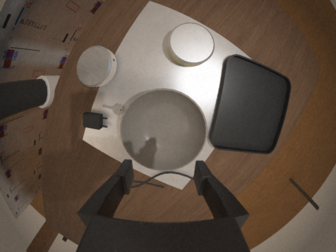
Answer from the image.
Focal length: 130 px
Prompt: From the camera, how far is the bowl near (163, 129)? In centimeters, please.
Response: Close to 28.1 cm.

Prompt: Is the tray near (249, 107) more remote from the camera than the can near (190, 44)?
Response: Yes

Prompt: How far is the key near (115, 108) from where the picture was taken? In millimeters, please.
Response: Around 269 mm.

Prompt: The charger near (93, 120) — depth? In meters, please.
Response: Somewhere near 0.259 m.

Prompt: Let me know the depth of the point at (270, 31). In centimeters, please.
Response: Depth: 20.7 cm.

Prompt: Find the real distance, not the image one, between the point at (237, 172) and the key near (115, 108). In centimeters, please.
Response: Somewhere around 34.8 cm.

